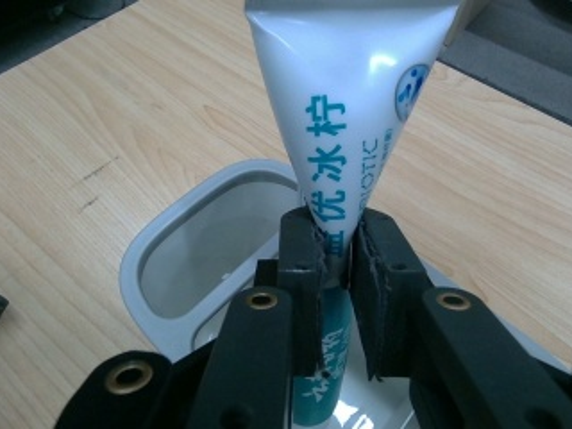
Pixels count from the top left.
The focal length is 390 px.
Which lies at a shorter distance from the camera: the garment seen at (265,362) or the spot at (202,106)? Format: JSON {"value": null}
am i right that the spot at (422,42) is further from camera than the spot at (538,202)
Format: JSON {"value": false}
